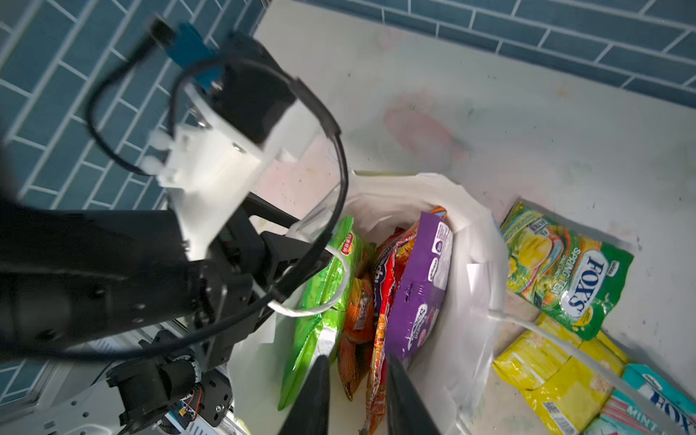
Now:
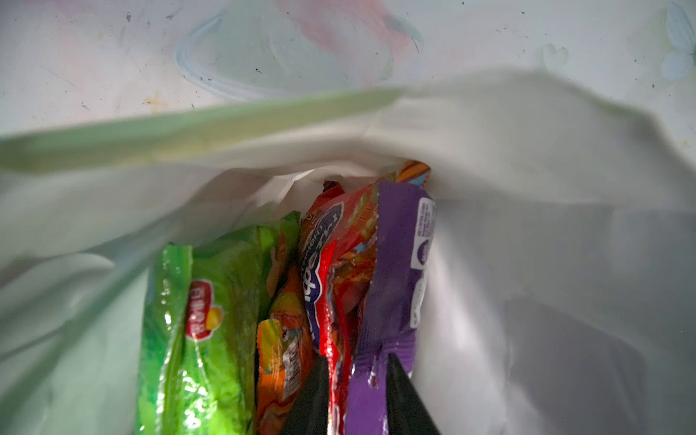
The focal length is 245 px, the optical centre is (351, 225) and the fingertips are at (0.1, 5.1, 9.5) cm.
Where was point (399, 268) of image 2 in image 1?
[425, 250]
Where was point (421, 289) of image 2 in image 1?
[437, 263]
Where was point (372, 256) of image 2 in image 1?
[413, 243]
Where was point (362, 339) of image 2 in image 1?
[404, 275]
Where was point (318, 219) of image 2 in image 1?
[388, 244]
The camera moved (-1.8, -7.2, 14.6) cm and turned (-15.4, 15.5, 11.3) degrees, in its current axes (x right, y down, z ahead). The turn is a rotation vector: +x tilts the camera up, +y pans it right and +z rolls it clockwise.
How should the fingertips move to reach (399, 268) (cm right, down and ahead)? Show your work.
In image 1: (425, 250)
Lens distortion: small
Without the rotation = (425, 250) rotated by (15.4, -15.5, -11.3) degrees = (354, 176)
Shift in y = 176 - 268 = -92 px
Pixels from centre = 176 - 225 = -49 px
Depth = (focal length * move down - pixels from centre * move ahead) / shift = (245 * (-7.2) - (-49) * 14.6) / (-92) = (-1764 - (-715.4)) / (-92) = -1048.6 / (-92) = 11.4 cm
Right of the camera = (x - centre x) * depth / focal length = (399 - 351) * 11.4 / 245 = 2.2 cm
Down from the camera = (y - centre y) * depth / focal length = (268 - 225) * 11.4 / 245 = 2.0 cm
Offset = (right, down, depth) - fingertips = (2.2, 2.0, 11.4) - (0.1, 5.1, 9.5) = (2.1, -3.1, 1.9) cm
Would the fingertips close on that exact spot? no
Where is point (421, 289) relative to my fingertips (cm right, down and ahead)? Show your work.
In image 1: (437, 263)
Lens distortion: small
Without the rotation = (437, 263) rotated by (15.4, -15.5, -11.3) degrees = (367, 186)
Shift in y = 186 - 289 = -103 px
Pixels from centre = 186 - 225 = -39 px
Depth = (focal length * move down - pixels from centre * move ahead) / shift = (245 * (-7.2) - (-39) * 14.6) / (-103) = (-1764 - (-569.4)) / (-103) = -1194.6 / (-103) = 11.6 cm
Right of the camera ~ 3.3 cm
Down from the camera ~ 2.8 cm
Offset = (right, down, depth) - fingertips = (3.3, 2.8, 11.6) - (0.1, 5.1, 9.5) = (3.2, -2.3, 2.1) cm
Would the fingertips close on that exact spot? no
